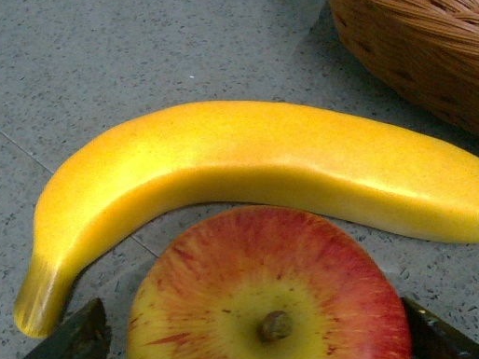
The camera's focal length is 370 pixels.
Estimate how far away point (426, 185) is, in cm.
13.1
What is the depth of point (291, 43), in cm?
21.9
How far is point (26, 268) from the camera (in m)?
0.162
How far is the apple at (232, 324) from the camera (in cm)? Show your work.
Physical span ≈ 6.2 cm
Edge pixels: (130, 324), (406, 324)
Span in pixels = 406 - 130 = 276 px
Depth = focal length × physical span / span in pixels = 370 × 6.2 / 276 = 8.3 cm
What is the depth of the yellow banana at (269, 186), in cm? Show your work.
Physical span ≈ 16.3 cm
Edge pixels: (34, 237), (458, 147)
Span in pixels = √((458 - 34)² + (237 - 147)²) = 433 px
Depth = focal length × physical span / span in pixels = 370 × 16.3 / 433 = 13.9 cm
